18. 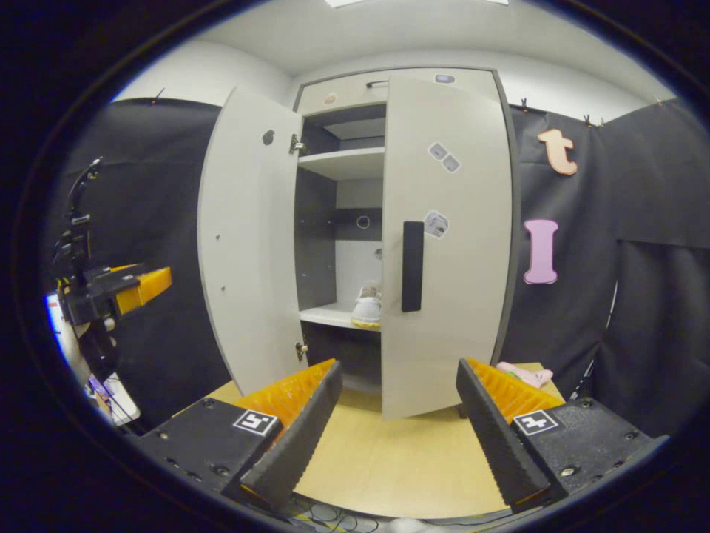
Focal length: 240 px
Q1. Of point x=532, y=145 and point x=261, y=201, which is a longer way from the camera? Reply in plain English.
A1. Depth comparison of point x=532, y=145 and point x=261, y=201: the farther is point x=532, y=145.

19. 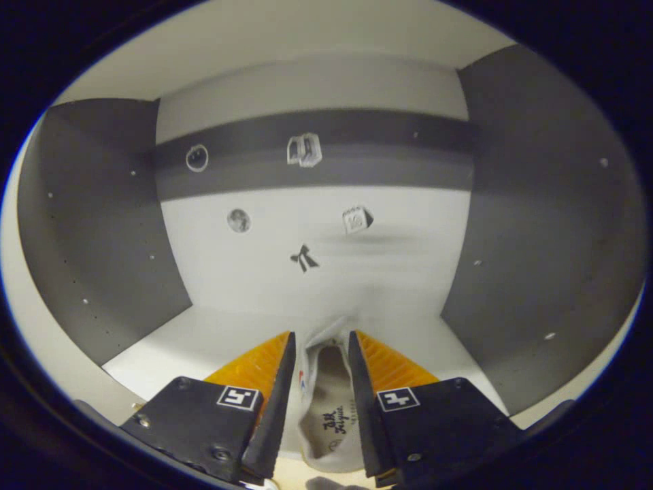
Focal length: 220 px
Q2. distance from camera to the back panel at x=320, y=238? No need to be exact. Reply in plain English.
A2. The z-distance from the camera to the back panel at x=320, y=238 is 12 inches.

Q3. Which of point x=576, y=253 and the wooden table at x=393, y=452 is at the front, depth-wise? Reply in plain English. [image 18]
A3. Measured from the camera, the closer of point x=576, y=253 and the wooden table at x=393, y=452 is the wooden table at x=393, y=452.

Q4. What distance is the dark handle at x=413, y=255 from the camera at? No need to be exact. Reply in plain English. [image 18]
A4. The dark handle at x=413, y=255 is at a depth of 14 inches.

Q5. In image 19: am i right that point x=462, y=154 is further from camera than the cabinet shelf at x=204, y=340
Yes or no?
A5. No.

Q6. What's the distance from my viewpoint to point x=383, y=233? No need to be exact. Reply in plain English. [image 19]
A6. Point x=383, y=233 sits 12 inches from the camera.

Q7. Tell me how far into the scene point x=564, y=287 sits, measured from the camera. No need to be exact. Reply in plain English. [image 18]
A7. In camera coordinates, point x=564, y=287 has a depth of 29 inches.

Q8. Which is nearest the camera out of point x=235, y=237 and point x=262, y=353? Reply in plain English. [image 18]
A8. Weighing point x=235, y=237 against point x=262, y=353 for camera distance, the nearer is point x=235, y=237.

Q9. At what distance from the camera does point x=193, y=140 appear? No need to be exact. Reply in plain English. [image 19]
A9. The distance between the lens and point x=193, y=140 is 10 inches.

